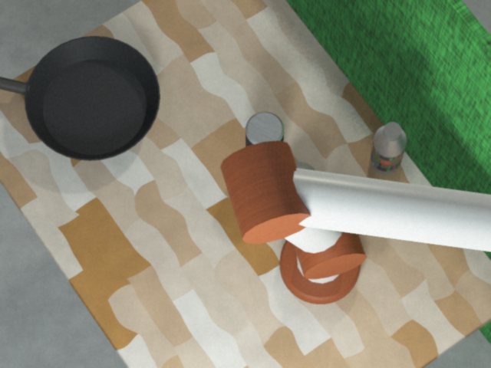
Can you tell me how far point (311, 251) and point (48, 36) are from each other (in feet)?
4.862

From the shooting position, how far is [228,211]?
2656mm

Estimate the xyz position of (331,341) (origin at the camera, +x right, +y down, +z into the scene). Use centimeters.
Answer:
(14.5, 26.7, 257.6)

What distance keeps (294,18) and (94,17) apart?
1015 millimetres

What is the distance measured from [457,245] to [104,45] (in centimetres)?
85.2

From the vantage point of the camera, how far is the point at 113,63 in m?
2.749

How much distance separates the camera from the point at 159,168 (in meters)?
2.684

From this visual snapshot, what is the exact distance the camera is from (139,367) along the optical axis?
2.561m

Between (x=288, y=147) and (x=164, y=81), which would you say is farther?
(x=164, y=81)

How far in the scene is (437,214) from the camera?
7.065ft

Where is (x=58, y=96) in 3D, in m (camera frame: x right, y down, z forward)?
(-0.335, -0.158, 2.727)

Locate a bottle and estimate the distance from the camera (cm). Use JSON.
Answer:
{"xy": [388, 149], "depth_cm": 258.0}

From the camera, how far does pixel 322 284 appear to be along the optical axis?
2.574 m

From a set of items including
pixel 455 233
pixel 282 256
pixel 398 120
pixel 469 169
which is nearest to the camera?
pixel 455 233

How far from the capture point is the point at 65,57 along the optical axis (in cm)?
273.4

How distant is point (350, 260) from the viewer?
242.5 cm

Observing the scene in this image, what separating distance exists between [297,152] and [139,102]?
298 millimetres

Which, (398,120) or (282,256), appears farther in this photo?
(398,120)
